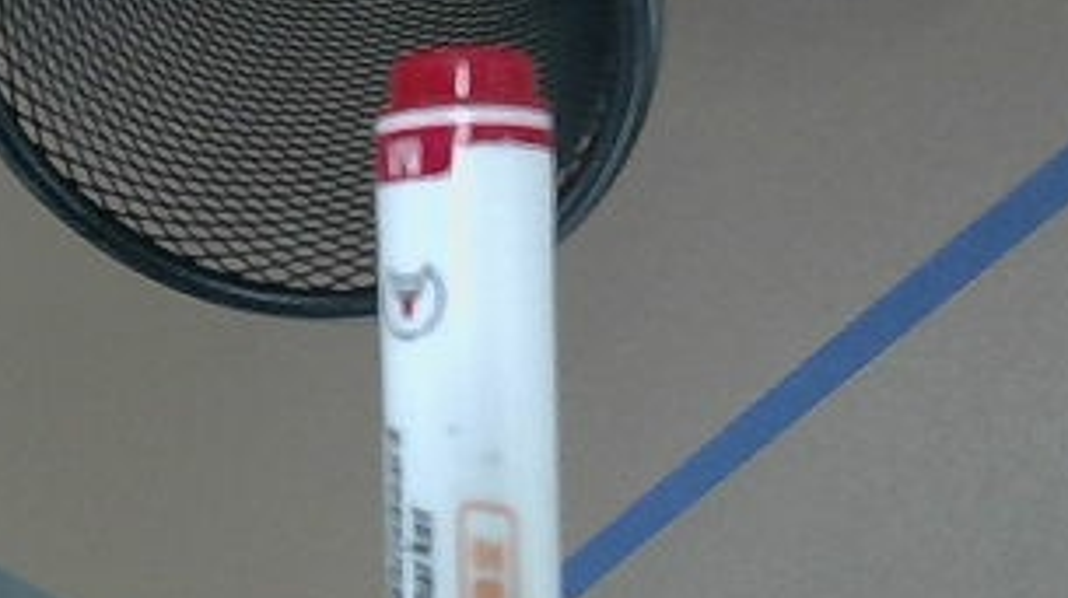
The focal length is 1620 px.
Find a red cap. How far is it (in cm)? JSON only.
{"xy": [453, 71], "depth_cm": 12.0}
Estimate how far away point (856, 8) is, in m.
0.29
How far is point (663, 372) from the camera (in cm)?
35.3
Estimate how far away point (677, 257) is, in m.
0.33
